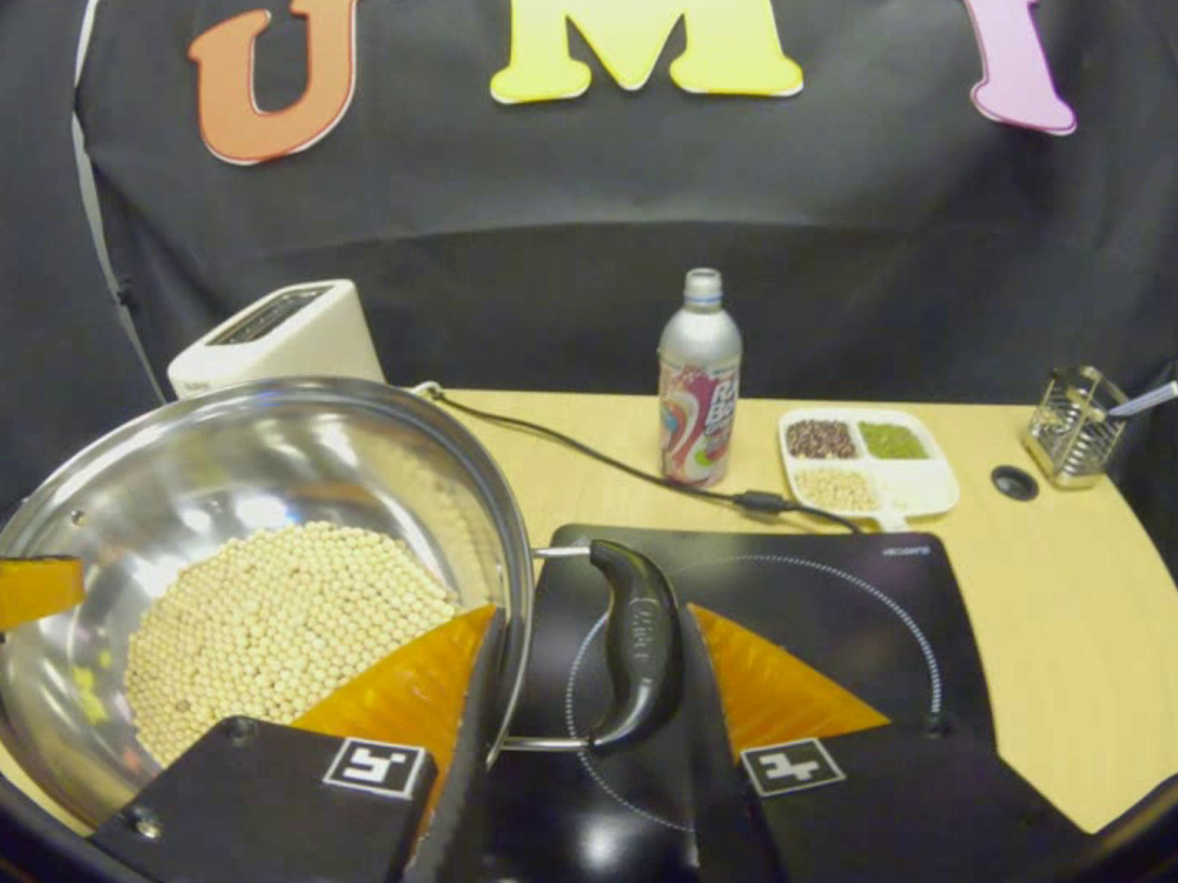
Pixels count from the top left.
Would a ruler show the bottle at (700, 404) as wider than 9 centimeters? no
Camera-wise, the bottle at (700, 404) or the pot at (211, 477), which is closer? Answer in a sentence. Of the bottle at (700, 404) and the pot at (211, 477), the shallower in depth is the pot.
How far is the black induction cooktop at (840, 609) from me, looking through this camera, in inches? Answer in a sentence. The camera sees the black induction cooktop at (840, 609) at a depth of 10.5 inches.
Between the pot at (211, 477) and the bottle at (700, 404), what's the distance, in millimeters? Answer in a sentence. The segment joining the pot at (211, 477) and the bottle at (700, 404) has a length of 347 millimeters.
